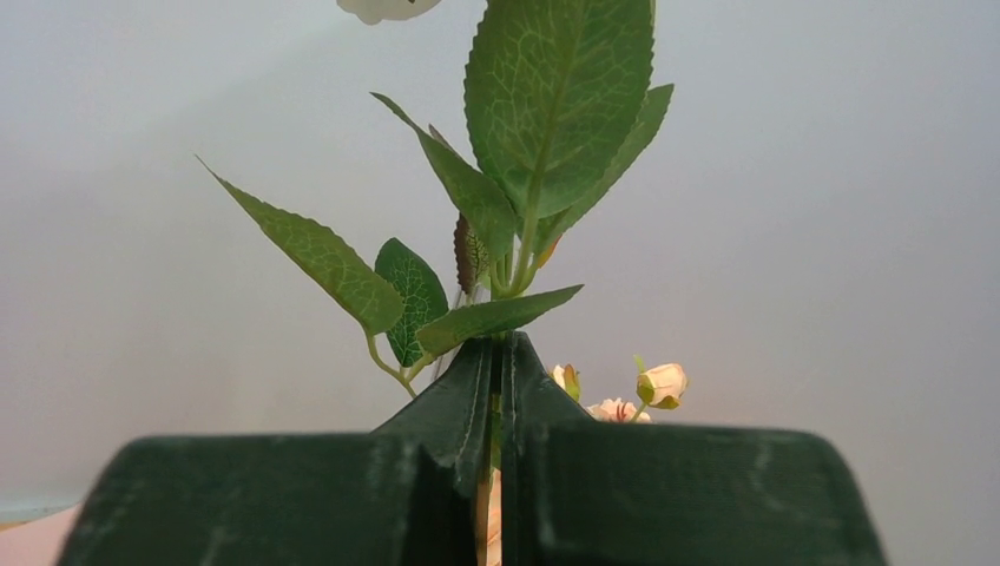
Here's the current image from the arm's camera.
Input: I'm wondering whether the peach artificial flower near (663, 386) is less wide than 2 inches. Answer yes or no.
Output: Yes
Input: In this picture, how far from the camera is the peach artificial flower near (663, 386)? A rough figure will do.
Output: ~13 inches
